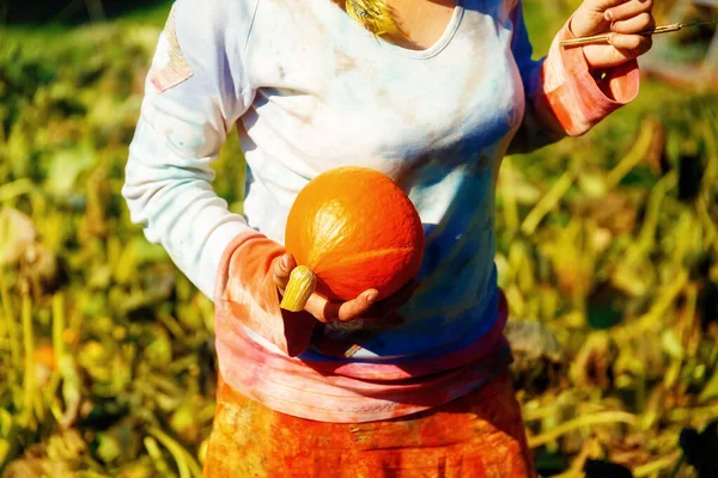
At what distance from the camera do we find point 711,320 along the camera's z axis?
242 cm

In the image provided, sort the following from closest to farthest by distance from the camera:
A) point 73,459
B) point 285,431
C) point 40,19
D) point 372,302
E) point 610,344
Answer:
point 372,302, point 285,431, point 73,459, point 610,344, point 40,19

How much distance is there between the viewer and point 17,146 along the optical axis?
3.19 meters

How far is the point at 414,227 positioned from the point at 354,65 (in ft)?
0.70

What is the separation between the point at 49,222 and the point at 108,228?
0.16 metres

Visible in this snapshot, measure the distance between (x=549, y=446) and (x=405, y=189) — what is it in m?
1.11

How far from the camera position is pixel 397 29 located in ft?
4.00

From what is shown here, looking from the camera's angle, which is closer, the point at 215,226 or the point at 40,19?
the point at 215,226

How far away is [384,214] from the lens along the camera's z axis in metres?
1.13

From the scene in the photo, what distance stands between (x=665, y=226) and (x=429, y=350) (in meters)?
1.83

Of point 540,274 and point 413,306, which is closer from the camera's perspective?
point 413,306

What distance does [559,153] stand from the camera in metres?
3.50

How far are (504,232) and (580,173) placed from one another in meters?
0.40

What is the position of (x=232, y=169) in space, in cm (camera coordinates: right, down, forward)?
(-41, -23, 326)

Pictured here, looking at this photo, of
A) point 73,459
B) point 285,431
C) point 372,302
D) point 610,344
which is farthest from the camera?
point 610,344

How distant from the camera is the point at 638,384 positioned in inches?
91.6

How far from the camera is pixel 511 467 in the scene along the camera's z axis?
1.44 m

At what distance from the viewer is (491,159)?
1.30m

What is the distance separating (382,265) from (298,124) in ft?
0.73

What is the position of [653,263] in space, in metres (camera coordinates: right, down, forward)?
(0.83, 0.07, 2.84)

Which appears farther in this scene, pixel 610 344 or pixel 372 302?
pixel 610 344

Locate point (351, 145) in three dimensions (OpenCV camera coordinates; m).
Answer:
(-0.01, -0.11, 1.21)

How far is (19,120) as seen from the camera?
3412mm
